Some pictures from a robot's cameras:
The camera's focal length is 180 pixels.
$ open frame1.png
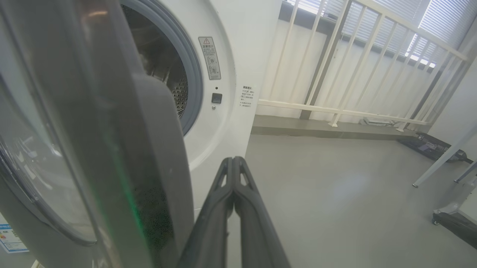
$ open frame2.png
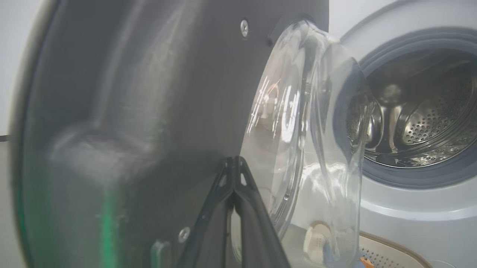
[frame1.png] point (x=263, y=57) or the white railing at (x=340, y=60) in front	point (x=263, y=57)
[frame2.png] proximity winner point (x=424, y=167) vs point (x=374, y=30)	point (x=374, y=30)
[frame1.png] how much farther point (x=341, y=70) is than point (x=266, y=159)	32.6 cm
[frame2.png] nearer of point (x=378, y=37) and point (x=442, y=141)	point (x=378, y=37)
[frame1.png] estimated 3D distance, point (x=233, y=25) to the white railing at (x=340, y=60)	127.5 cm
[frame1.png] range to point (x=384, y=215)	78.0 cm
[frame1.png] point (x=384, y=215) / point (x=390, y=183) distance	34.1 cm
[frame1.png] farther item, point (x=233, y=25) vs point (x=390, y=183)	point (x=390, y=183)
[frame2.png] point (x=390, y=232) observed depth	43.2 cm
